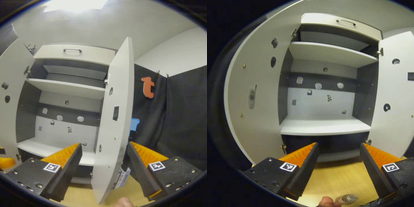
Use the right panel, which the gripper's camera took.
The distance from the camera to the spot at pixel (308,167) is 8.7 centimeters.
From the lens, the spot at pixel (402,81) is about 20.7 centimeters away.
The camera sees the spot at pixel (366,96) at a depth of 48.4 centimeters.
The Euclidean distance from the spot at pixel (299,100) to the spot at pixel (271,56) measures 45.4 centimeters.
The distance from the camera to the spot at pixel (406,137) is 16.5 centimeters.
